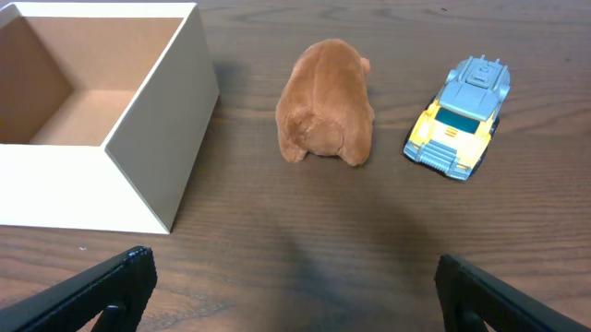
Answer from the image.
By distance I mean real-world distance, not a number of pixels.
Q: How much distance lies between point x=162, y=270 and point x=512, y=259, point to point? A rough figure will do.
A: 260 millimetres
Q: Please report the distance between the lens and point x=121, y=246. A rough figure will do.
A: 234 millimetres
Q: What's the camera's distance to the brown plush animal? A rough figure will do.
A: 232 millimetres
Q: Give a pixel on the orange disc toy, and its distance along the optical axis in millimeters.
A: not in view
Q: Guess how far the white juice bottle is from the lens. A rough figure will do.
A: no white juice bottle in view
